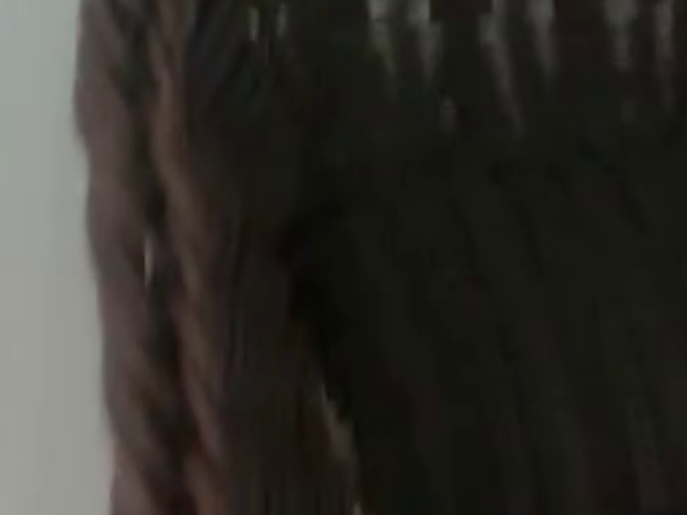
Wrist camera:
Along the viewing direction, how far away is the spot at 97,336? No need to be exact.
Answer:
9 in
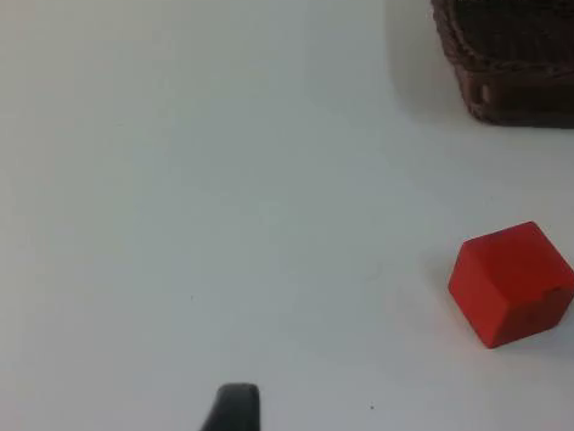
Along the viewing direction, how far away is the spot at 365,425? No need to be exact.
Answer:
17 in
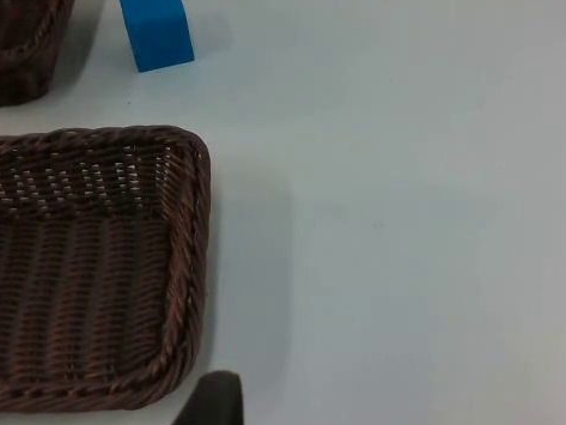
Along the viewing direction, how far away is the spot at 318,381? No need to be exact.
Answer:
17 in
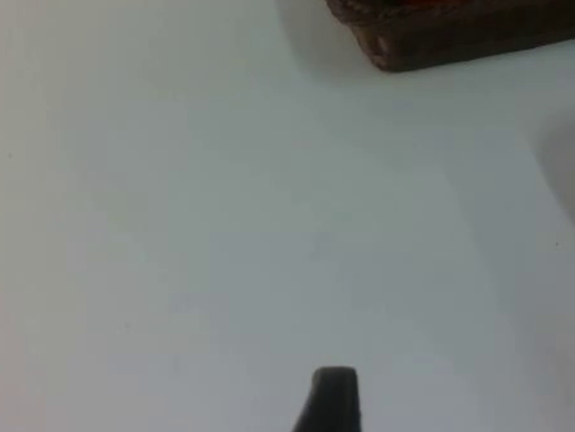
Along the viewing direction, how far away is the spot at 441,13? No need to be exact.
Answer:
20 in
